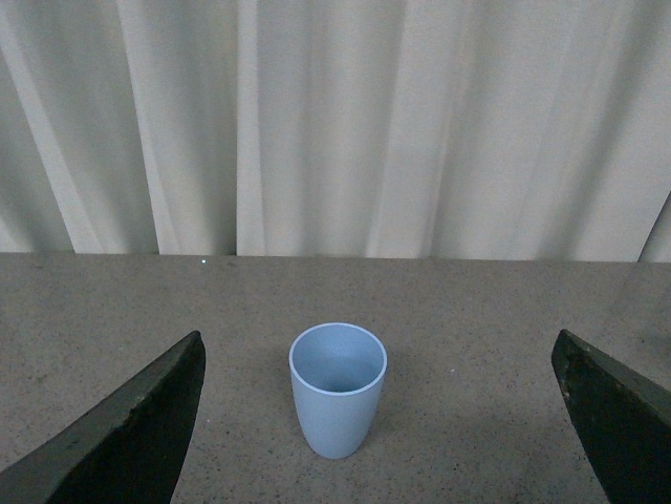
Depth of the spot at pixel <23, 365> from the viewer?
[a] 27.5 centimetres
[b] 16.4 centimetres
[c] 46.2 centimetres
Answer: [c] 46.2 centimetres
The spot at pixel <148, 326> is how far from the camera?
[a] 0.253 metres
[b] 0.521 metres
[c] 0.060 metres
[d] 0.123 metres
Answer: [b] 0.521 metres
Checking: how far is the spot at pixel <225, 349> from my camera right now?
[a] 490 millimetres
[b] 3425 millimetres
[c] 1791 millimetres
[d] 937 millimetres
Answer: [a] 490 millimetres
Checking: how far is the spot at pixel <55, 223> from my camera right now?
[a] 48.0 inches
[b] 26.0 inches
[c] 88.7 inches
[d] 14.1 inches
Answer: [b] 26.0 inches
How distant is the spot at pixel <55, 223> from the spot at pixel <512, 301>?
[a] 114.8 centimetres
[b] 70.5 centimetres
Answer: [b] 70.5 centimetres
